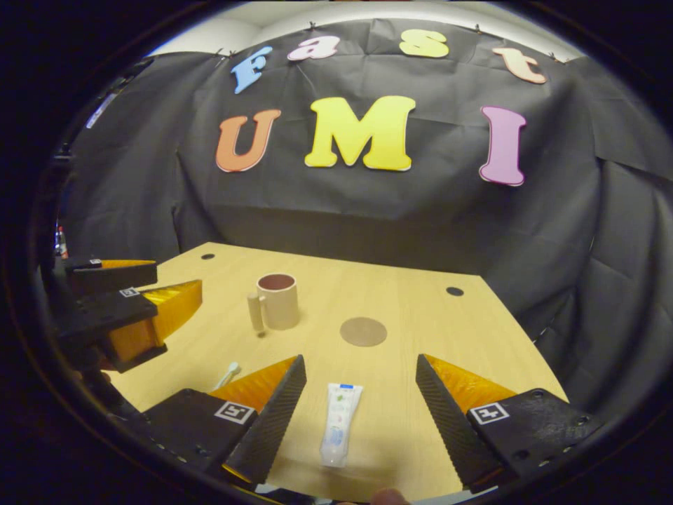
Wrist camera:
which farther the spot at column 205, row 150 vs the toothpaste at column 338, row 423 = The spot at column 205, row 150.
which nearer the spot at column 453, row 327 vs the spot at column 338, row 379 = The spot at column 338, row 379.
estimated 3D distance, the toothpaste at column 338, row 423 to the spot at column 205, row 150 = 109.8 cm.
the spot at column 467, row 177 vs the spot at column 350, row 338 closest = The spot at column 350, row 338.
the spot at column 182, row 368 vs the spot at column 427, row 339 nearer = The spot at column 182, row 368.
